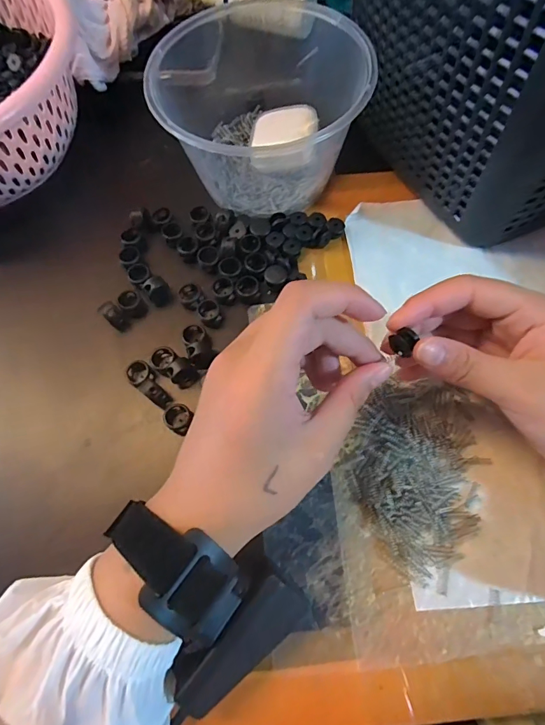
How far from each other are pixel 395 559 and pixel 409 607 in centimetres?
2.4

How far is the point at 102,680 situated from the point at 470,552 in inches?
7.50

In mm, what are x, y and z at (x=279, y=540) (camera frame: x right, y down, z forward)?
(4, 102, 238)

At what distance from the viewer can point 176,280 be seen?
0.31 m

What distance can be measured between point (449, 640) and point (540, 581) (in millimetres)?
59

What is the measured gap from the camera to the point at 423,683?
21.0cm

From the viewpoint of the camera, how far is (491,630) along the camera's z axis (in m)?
0.22

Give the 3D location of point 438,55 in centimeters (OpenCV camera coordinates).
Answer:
(9.3, -17.1, 23.1)

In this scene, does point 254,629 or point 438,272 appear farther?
point 438,272

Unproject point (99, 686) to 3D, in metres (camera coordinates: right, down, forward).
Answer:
(-0.071, 0.133, 0.170)

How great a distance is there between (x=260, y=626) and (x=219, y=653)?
0.02 metres

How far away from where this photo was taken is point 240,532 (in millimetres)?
185

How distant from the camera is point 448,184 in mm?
282

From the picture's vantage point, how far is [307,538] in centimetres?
23.8

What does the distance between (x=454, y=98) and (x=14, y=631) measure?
0.35m

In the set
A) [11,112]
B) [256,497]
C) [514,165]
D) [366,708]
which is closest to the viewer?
[256,497]

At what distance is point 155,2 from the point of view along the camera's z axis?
0.38 metres

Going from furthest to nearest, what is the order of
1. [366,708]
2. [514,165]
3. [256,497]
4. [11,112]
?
[11,112] > [514,165] > [366,708] > [256,497]

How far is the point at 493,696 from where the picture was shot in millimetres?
207

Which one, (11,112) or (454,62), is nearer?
(454,62)

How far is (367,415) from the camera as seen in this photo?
258mm

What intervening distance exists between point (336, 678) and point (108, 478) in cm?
16.7

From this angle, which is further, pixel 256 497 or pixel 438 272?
pixel 438 272
